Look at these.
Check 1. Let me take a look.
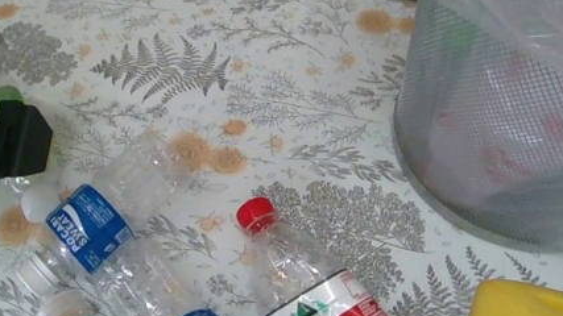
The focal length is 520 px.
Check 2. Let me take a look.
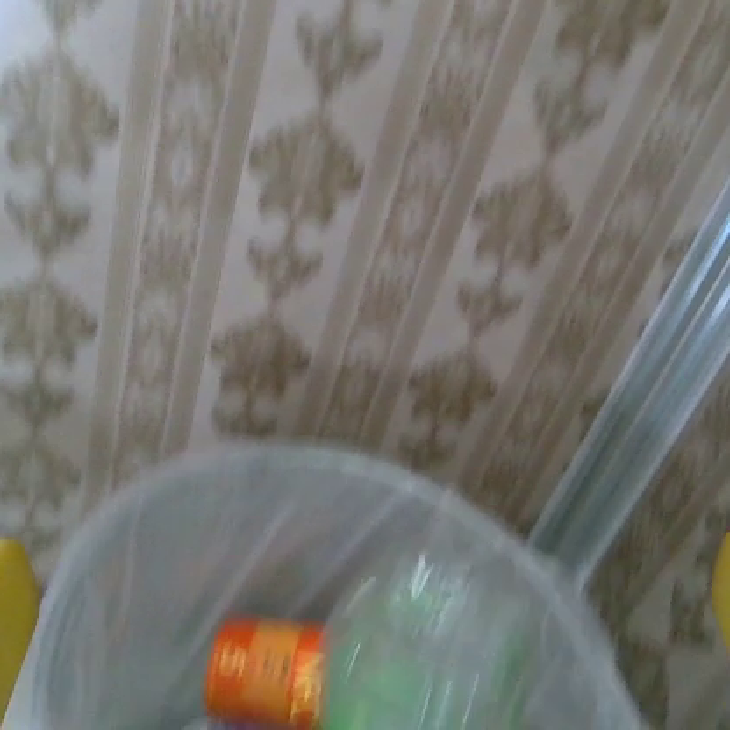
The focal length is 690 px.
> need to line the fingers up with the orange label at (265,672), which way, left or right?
left
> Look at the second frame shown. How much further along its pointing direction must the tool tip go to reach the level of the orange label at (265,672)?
20.7 cm
